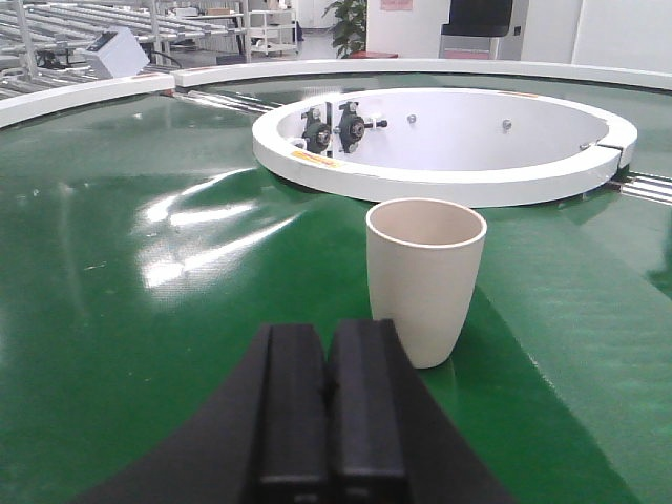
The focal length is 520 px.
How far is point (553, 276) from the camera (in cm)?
46.5
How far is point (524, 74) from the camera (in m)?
1.488
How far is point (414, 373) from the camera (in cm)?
10.1
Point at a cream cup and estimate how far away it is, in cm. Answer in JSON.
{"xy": [426, 278], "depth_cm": 31.0}
